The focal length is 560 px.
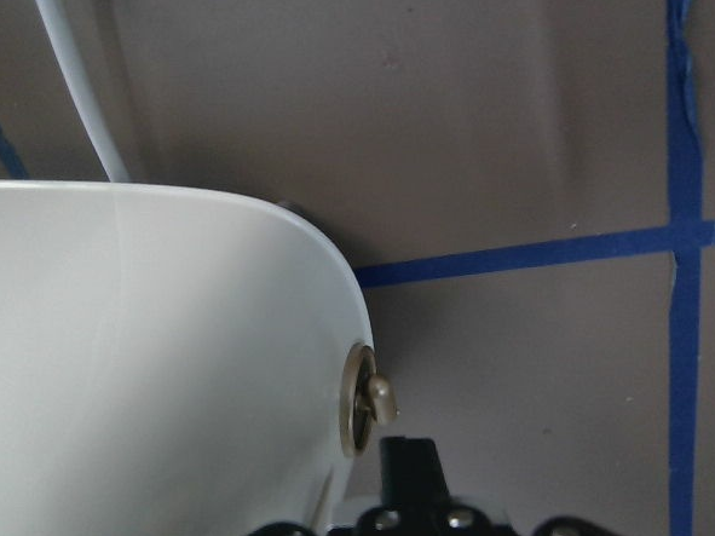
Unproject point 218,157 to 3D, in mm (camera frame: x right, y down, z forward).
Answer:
(-51, -40, 207)

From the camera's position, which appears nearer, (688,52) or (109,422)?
(688,52)

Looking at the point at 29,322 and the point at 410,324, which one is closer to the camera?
the point at 29,322

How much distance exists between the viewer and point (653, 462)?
0.798ft

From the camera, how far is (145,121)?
0.206 m

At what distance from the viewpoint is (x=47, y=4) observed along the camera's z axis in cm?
18.8

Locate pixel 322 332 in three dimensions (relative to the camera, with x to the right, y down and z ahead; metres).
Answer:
(-0.012, 0.021, 0.189)

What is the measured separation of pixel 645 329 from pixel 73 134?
228 millimetres

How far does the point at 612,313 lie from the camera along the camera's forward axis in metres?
0.206

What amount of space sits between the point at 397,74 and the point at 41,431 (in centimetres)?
15.8

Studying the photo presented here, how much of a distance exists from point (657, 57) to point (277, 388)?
14.9 centimetres

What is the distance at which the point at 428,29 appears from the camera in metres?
0.166

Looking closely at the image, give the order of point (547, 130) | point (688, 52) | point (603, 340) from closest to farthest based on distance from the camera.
point (688, 52) < point (547, 130) < point (603, 340)

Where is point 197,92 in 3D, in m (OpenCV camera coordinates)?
(-0.055, -0.060, 0.195)

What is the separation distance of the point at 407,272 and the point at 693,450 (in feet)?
0.476

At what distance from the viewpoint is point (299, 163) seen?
201 millimetres

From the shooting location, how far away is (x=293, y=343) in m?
0.185

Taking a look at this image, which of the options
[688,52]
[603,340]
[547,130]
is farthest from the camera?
[603,340]

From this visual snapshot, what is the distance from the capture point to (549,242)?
0.643 feet

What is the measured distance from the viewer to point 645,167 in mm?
174

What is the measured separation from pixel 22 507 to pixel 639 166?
0.218m

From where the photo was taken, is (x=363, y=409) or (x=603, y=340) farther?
(x=603, y=340)

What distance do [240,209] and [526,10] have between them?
107mm
